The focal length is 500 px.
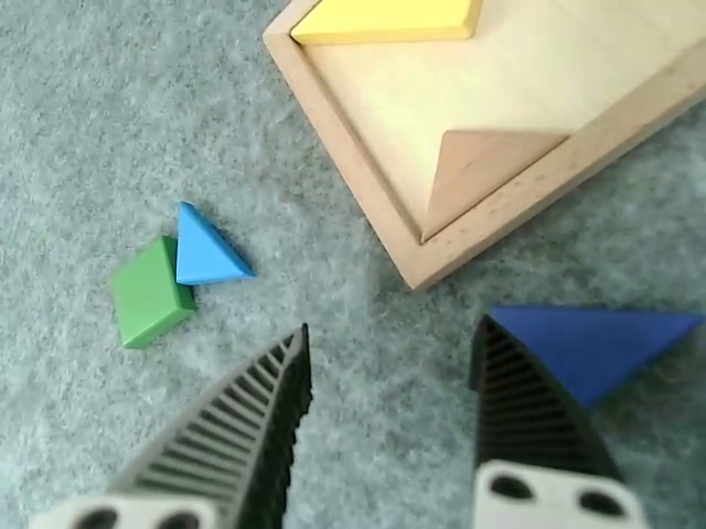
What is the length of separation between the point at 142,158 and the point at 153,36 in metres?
0.053

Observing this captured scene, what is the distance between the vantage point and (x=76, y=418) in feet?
0.658

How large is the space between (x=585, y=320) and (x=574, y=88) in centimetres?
6.5

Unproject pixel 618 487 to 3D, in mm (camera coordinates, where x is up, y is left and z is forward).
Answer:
(-33, -40, 72)

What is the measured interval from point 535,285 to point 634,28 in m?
0.075

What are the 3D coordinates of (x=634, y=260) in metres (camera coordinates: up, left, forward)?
(0.000, -0.076, 0.131)

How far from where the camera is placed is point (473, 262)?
0.146m

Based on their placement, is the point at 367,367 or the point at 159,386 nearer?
the point at 367,367

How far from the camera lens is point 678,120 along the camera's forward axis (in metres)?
0.131

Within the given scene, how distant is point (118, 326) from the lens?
0.200m

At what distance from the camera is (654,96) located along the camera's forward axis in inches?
5.09

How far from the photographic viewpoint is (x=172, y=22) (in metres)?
0.211

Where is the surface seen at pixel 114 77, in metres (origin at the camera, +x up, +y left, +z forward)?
(0.081, 0.101, 0.223)

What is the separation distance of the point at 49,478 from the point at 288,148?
0.532ft

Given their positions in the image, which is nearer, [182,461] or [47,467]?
[182,461]

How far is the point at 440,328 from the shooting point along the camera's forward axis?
5.79 inches

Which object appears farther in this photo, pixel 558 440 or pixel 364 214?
pixel 364 214

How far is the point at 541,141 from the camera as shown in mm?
136

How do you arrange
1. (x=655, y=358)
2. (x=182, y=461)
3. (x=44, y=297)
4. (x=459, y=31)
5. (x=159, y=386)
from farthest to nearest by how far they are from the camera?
1. (x=44, y=297)
2. (x=159, y=386)
3. (x=459, y=31)
4. (x=655, y=358)
5. (x=182, y=461)

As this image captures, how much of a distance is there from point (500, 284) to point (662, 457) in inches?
2.22

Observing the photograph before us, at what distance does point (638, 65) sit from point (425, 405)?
110mm

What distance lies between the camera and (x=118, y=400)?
0.192 m

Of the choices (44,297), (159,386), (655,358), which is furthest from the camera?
(44,297)
